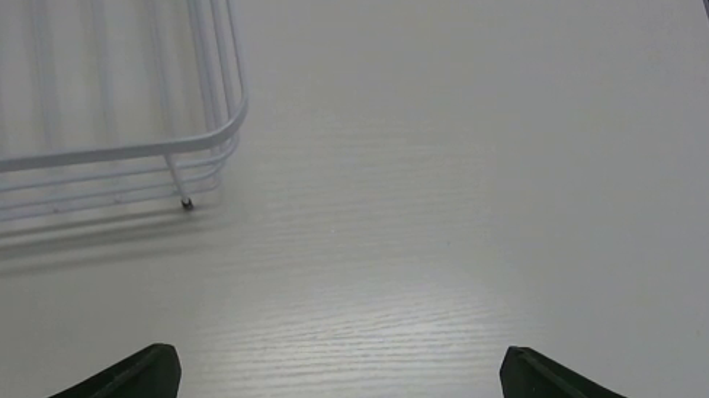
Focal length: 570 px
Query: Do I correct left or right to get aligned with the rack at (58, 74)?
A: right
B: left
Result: B: left
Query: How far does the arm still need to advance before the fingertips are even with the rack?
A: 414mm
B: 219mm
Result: B: 219mm
